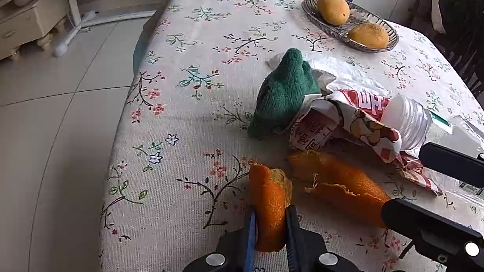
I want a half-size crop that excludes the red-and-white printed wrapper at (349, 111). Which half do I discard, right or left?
Right.
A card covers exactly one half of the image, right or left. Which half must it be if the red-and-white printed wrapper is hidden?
Right.
